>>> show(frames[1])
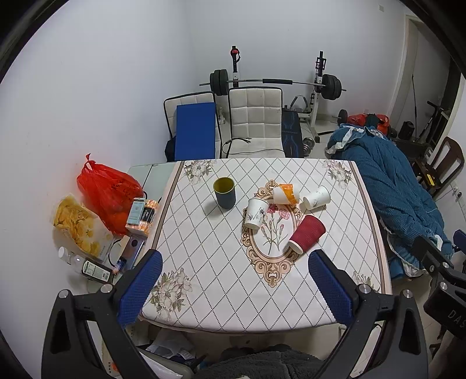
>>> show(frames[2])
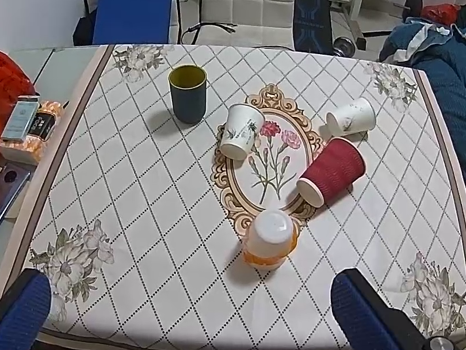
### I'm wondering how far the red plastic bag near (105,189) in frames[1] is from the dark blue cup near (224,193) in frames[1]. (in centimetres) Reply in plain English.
The vector from the dark blue cup near (224,193) in frames[1] to the red plastic bag near (105,189) in frames[1] has a length of 44.3 cm.

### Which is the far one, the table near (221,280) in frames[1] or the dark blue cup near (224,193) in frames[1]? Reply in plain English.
Measured from the camera, the farther of the table near (221,280) in frames[1] and the dark blue cup near (224,193) in frames[1] is the dark blue cup.

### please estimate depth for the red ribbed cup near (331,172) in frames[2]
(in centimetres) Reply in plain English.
The estimated depth of the red ribbed cup near (331,172) in frames[2] from the camera is 53.9 cm.

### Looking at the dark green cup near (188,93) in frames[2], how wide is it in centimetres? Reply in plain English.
The width of the dark green cup near (188,93) in frames[2] is 6.6 cm.

